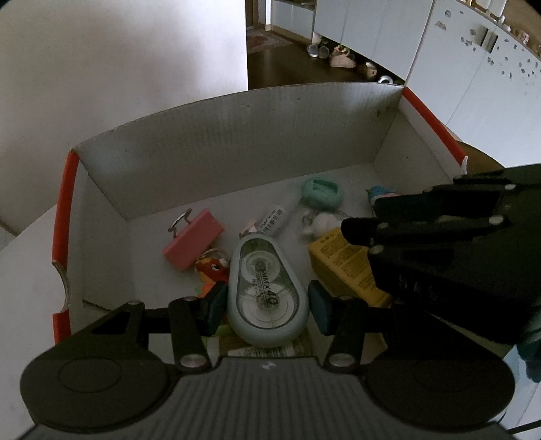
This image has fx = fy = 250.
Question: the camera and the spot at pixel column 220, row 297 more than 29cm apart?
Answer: Nope.

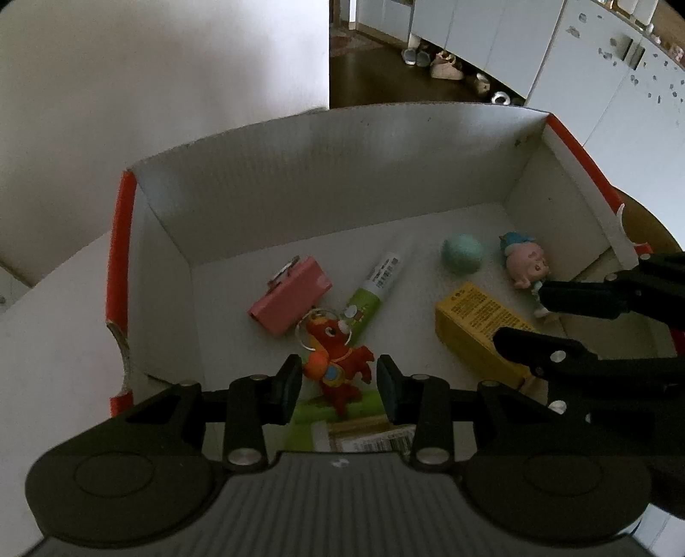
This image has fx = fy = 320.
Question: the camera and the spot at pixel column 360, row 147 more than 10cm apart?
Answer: Yep.

